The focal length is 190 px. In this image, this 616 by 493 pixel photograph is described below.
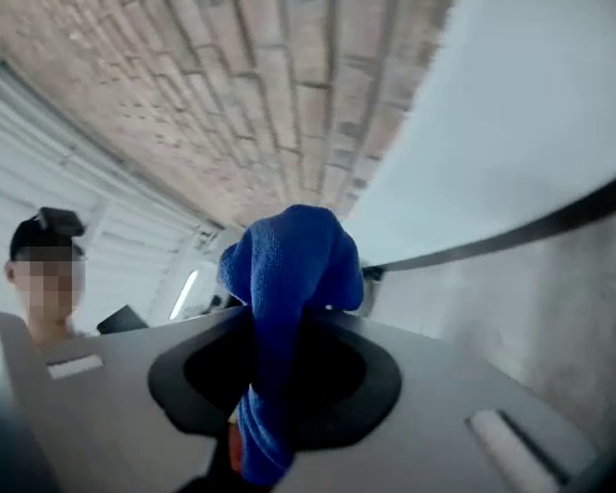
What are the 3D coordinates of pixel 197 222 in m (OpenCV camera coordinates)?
(-1.834, -0.363, 2.772)

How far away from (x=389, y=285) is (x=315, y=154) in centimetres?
76.7

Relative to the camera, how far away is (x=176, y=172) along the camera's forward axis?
954 mm

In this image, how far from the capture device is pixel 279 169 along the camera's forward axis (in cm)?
49.9

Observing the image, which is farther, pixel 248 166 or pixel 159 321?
pixel 159 321

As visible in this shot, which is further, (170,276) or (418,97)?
(170,276)

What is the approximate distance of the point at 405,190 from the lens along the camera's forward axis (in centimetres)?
35.8

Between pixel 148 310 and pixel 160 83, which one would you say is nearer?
pixel 160 83

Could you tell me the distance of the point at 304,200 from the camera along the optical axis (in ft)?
2.167

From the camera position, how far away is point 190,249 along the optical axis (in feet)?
10.466

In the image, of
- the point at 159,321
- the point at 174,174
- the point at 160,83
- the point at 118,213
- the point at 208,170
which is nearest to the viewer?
the point at 160,83

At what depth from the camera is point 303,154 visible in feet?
1.287

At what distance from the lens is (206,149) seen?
1.691 ft

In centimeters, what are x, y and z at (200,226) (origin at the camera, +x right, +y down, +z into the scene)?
(-185.4, -31.2, 288.8)

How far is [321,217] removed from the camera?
0.105m

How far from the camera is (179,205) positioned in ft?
7.393

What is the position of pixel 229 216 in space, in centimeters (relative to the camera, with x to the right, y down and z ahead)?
(-78.9, -29.6, 176.7)

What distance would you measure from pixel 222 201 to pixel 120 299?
2778 mm

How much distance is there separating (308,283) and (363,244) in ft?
2.480

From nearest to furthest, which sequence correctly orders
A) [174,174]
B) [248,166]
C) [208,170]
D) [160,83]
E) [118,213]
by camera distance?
[160,83] → [248,166] → [208,170] → [174,174] → [118,213]

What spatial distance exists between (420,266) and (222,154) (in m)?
0.825

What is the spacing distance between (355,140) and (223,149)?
1.333 ft

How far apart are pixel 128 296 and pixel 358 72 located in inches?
150.36
